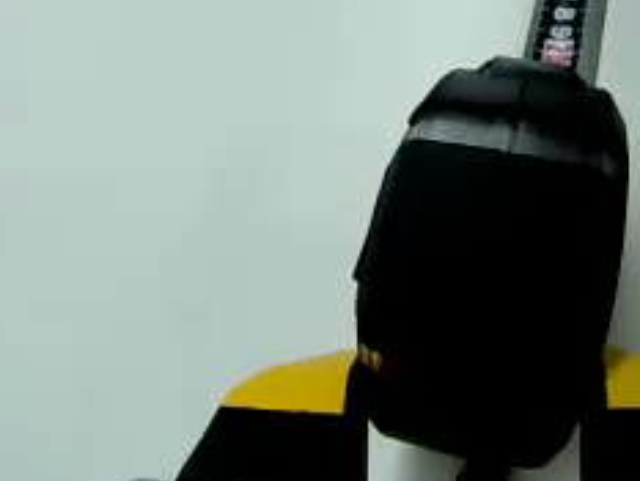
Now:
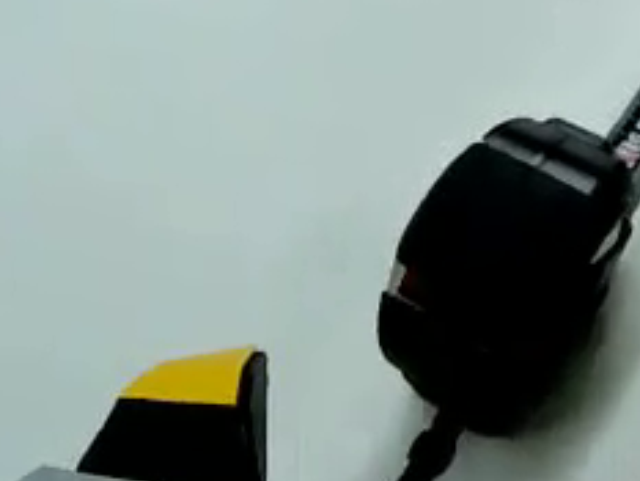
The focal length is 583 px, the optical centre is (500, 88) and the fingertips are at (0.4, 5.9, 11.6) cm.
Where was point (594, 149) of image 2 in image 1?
[553, 86]
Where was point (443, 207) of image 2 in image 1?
[403, 232]
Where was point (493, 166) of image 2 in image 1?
[453, 164]
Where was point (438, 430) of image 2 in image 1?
[475, 470]
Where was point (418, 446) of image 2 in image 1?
out of view
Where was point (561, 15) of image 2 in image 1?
out of view
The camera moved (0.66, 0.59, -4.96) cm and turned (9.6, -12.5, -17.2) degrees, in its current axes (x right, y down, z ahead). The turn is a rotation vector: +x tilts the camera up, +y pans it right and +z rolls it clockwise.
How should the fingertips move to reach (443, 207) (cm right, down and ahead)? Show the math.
Same point in image 1: (403, 232)
Lens distortion: small
With the camera's turn undone = (403, 232) rotated by (-9.6, 12.5, 17.2) degrees = (473, 318)
Shift in y = 318 − 207 = 111 px
Pixels from centre = 318 − 88 = 230 px
Depth = (focal length × move down − pixels from centre × move ahead) ÷ shift = (583 × 0.59 − 230 × (-4.96)) ÷ 111 = (343.97 − (-1140.8)) ÷ 111 = 1484.77 ÷ 111 = 13.4 cm
Right of the camera = (x − centre x) × depth ÷ focal length = (443 − 500) × 13.4 ÷ 583 = -1.3 cm
Down from the camera = (y − centre y) × depth ÷ focal length = (207 − 88) × 13.4 ÷ 583 = 2.7 cm
Offset = (right, down, depth) − fingertips = (-1.3, 2.7, 13.4) − (0.4, 5.9, 11.6) = (-1.7, -3.2, 1.8) cm
Between the fingers? no
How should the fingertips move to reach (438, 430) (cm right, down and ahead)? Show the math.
Same point in image 1: (475, 470)
Lens distortion: large, but it mostly cancels out here
With the camera's turn undone = (475, 470) rotated by (-9.6, 12.5, 17.2) degrees = (463, 614)
Shift in y = 614 − 430 = 184 px
Pixels from centre = 614 − 88 = 526 px
Depth = (focal length × move down − pixels from centre × move ahead) ÷ shift = (583 × 0.59 − 526 × (-4.96)) ÷ 184 = (343.97 − (-2608.96)) ÷ 184 = 2952.93 ÷ 184 = 16.0 cm
Right of the camera ≈ -2.0 cm
Down from the camera ≈ 10.7 cm
Offset = (right, down, depth) − fingertips = (-2.0, 10.7, 16.0) − (0.4, 5.9, 11.6) = (-2.4, 4.8, 4.4) cm
Between the fingers? no
